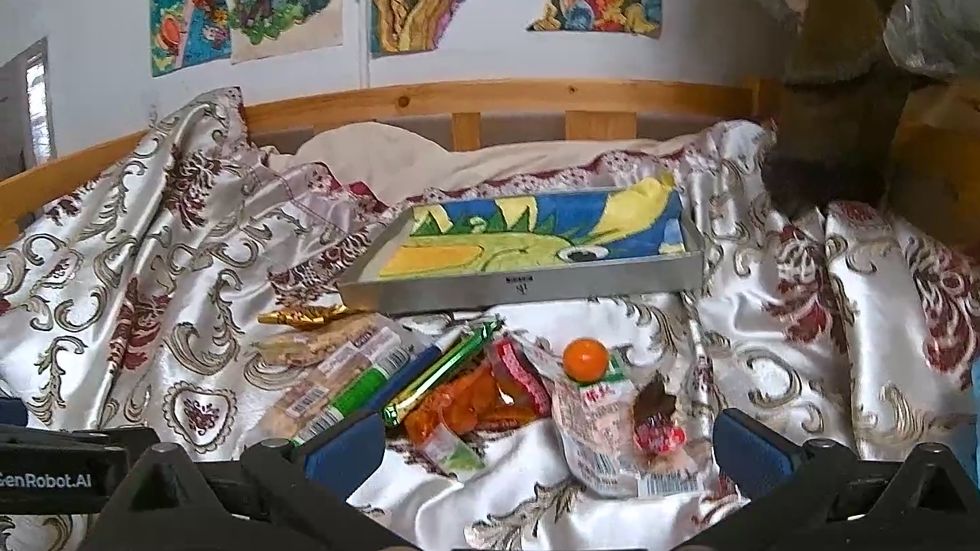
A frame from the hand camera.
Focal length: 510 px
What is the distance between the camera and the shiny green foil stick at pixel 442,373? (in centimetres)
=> 33.0 centimetres
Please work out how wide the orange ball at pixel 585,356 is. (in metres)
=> 0.034 metres
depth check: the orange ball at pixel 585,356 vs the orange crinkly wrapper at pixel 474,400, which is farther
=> The orange ball
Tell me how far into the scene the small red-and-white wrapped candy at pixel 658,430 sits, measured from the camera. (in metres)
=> 0.286 metres
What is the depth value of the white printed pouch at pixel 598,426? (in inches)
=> 12.5 inches
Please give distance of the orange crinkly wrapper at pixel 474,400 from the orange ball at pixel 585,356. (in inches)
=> 3.7 inches
